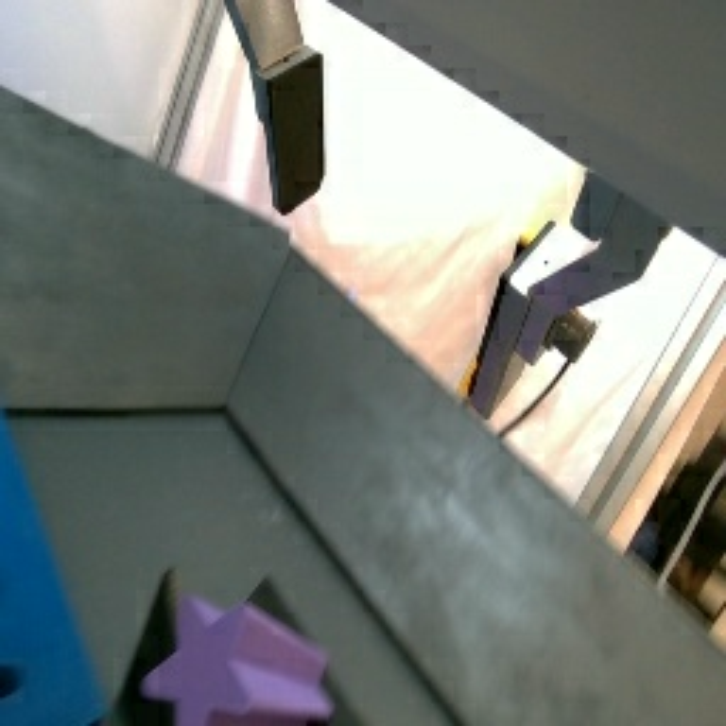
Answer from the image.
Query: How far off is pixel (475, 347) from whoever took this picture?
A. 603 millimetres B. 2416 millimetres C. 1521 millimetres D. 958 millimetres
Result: A.
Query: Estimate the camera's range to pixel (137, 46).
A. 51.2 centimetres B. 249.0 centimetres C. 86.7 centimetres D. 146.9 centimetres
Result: C.
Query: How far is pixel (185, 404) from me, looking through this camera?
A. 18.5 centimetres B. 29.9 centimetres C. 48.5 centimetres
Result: C.
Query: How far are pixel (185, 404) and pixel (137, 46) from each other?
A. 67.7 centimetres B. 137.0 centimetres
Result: A.
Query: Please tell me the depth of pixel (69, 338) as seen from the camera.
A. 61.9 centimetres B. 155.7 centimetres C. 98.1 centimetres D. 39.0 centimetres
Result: D.
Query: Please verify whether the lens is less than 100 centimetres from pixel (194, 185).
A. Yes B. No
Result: A.
